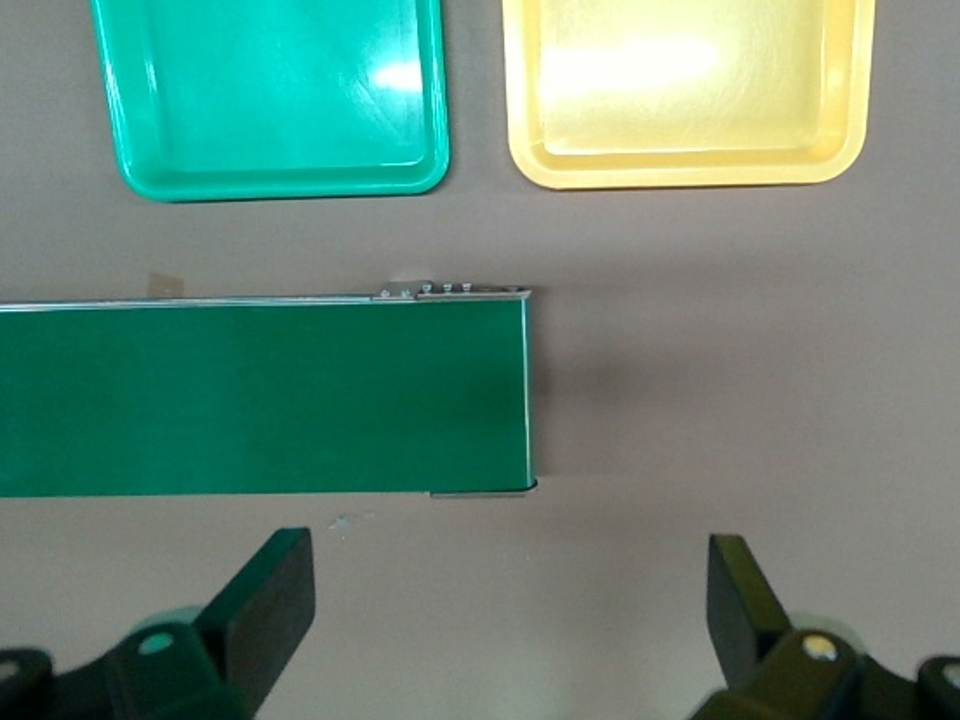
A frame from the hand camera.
Lining up the fingers on the yellow tray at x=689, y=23 means moving them 11.1 cm to the right and 23.1 cm up.
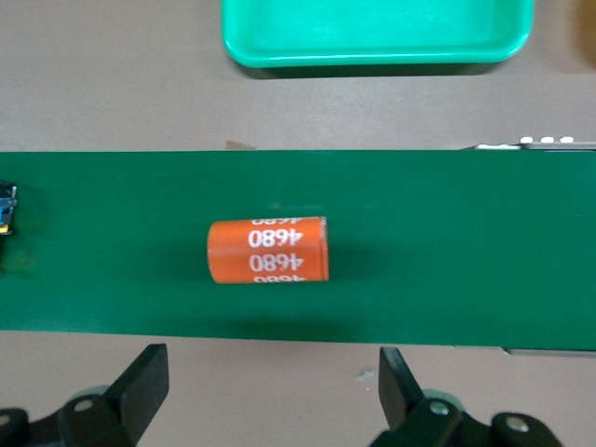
Lining up the fingers on the long green conveyor belt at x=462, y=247 means moving them 13.3 cm to the right and 3.1 cm up.
